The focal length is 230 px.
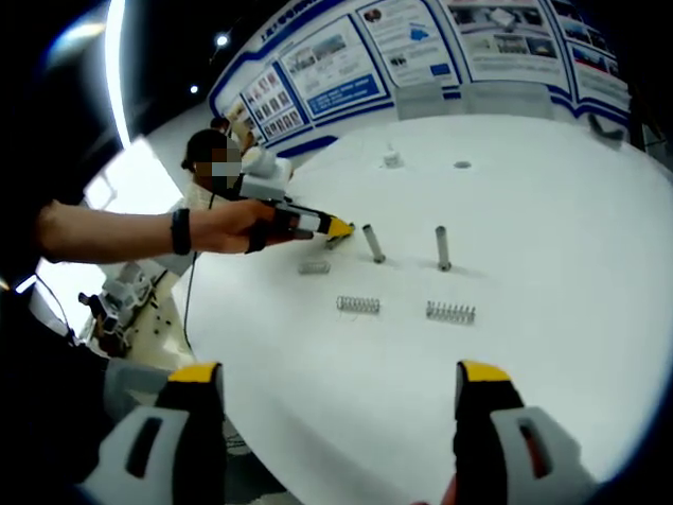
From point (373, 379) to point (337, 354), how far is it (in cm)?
5.1

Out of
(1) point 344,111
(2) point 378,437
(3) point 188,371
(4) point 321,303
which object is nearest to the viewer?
(3) point 188,371

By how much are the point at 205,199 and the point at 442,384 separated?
34.76 inches

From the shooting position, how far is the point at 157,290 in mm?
2979

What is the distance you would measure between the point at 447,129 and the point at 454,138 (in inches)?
4.58

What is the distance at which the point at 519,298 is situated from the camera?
0.554 feet

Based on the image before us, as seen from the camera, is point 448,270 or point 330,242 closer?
point 448,270

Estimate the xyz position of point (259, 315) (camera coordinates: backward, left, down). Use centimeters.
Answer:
(-32.0, 12.0, 9.6)

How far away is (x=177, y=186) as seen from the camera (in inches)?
129.19

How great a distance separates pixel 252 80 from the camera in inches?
94.21

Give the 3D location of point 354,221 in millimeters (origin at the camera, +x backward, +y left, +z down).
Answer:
(-401, -33, -57)

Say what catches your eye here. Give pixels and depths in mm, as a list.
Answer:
- springs [358, 305]: 251 mm

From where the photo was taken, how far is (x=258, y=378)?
0.233 meters

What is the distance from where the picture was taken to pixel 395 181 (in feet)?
1.477

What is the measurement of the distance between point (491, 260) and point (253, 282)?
0.382 m

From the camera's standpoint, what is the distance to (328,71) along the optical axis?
1868 millimetres

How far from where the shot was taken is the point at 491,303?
183 mm

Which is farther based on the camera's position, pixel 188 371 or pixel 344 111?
pixel 344 111
